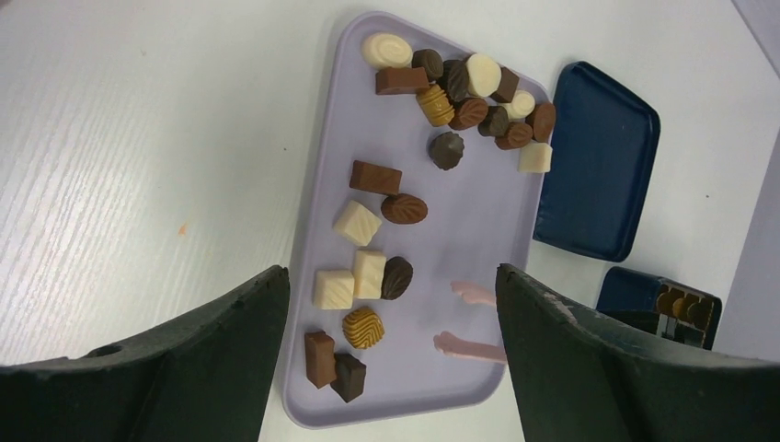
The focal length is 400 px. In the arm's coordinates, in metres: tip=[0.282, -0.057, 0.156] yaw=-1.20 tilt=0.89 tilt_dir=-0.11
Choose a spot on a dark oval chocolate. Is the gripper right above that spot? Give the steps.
Dark oval chocolate: pixel (426, 59)
Going straight down, the gripper lands at: (290, 228)
Error right in the picture ≈ 0.101 m
Error up in the picture ≈ 0.121 m
Picture right, in the arm's axes = (cos(yaw), sin(yaw)) = (cos(-1.20), sin(-1.20)) = (0.362, -0.932)
Picture up, in the arm's axes = (-sin(yaw), cos(yaw)) = (0.932, 0.362)
Move = error right × picture right + error up × picture up = 0.101 × (0.362, -0.932) + 0.121 × (0.932, 0.362) = (0.149, -0.050) m
New position = tip + move = (0.282, -0.057) + (0.149, -0.050) = (0.431, -0.107) m
Length of the move = √(0.149² + (-0.050)²) = 0.157 m
Lined up (within 0.02 m)? 0.157 ≥ 0.02, so no
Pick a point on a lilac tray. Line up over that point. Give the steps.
Lilac tray: pixel (472, 235)
Going straight down, the gripper lands at: (290, 228)
Error right in the picture ≈ 0.162 m
Error up in the picture ≈ -0.018 m
Picture right, in the arm's axes = (cos(yaw), sin(yaw)) = (cos(-1.20), sin(-1.20)) = (0.362, -0.932)
Picture up, in the arm's axes = (-sin(yaw), cos(yaw)) = (0.932, 0.362)
Move = error right × picture right + error up × picture up = 0.162 × (0.362, -0.932) + (-0.018) × (0.932, 0.362) = (0.042, -0.158) m
New position = tip + move = (0.282, -0.057) + (0.042, -0.158) = (0.324, -0.215) m
Length of the move = √(0.042² + (-0.158)²) = 0.163 m
Lined up before moving (within 0.02 m)? 0.163 ≥ 0.02, so no
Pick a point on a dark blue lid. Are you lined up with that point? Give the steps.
Dark blue lid: pixel (608, 124)
Going straight down, the gripper lands at: (290, 228)
Error right in the picture ≈ 0.353 m
Error up in the picture ≈ 0.089 m
Picture right, in the arm's axes = (cos(yaw), sin(yaw)) = (cos(-1.20), sin(-1.20)) = (0.362, -0.932)
Picture up, in the arm's axes = (-sin(yaw), cos(yaw)) = (0.932, 0.362)
Move = error right × picture right + error up × picture up = 0.353 × (0.362, -0.932) + 0.089 × (0.932, 0.362) = (0.211, -0.297) m
New position = tip + move = (0.282, -0.057) + (0.211, -0.297) = (0.493, -0.354) m
Length of the move = √(0.211² + (-0.297)²) = 0.364 m
Lined up (within 0.02 m)? 0.364 ≥ 0.02, so no
